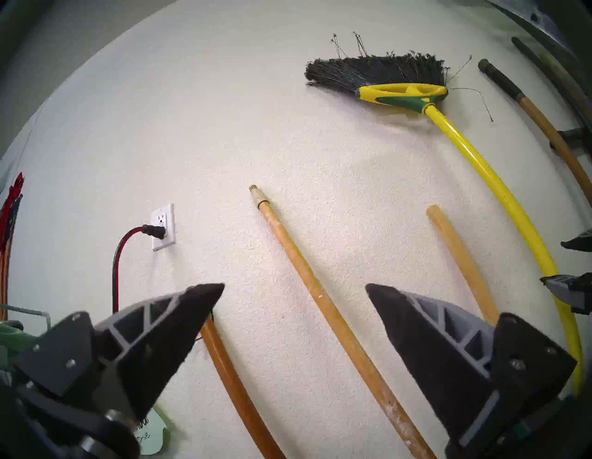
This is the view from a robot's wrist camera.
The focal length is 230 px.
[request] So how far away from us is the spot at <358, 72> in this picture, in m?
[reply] 0.526m.
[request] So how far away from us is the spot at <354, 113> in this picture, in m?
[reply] 0.555m.
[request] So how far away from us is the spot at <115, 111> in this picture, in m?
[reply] 0.794m.
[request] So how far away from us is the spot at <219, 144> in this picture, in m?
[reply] 0.605m.
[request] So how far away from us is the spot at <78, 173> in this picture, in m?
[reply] 0.718m.
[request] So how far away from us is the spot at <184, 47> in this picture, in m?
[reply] 0.846m.
